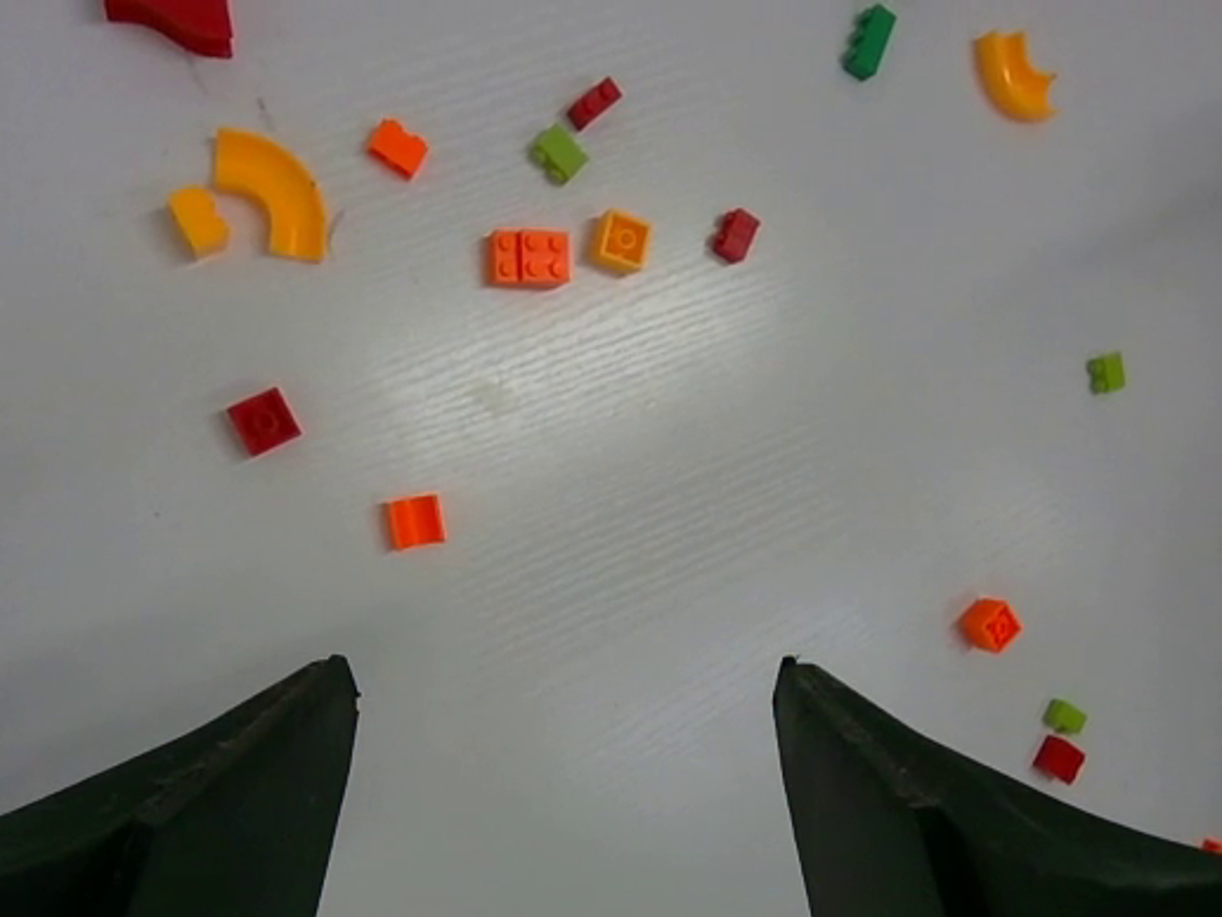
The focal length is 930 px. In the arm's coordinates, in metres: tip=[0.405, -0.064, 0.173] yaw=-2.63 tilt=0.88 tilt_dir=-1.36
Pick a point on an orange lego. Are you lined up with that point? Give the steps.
Orange lego: at (989, 625)
Where the gripper would land if lowered straight down: (411, 605)
Error right in the picture ≈ 0.234 m
Error up in the picture ≈ -0.017 m
Picture right, in the arm's axes = (cos(yaw), sin(yaw)) = (cos(-2.63), sin(-2.63)) = (-0.872, -0.490)
Picture up, in the arm's axes = (-sin(yaw), cos(yaw)) = (0.490, -0.872)
Move = error right × picture right + error up × picture up = 0.234 × (-0.872, -0.490) + (-0.017) × (0.490, -0.872) = (-0.212, -0.100) m
Goal = tip + move = (0.405, -0.064) + (-0.212, -0.100) = (0.193, -0.164) m
Length of the move = √((-0.212)² + (-0.100)²) = 0.234 m
Lined up (within 0.02 m)? 0.234 ≥ 0.02, so no
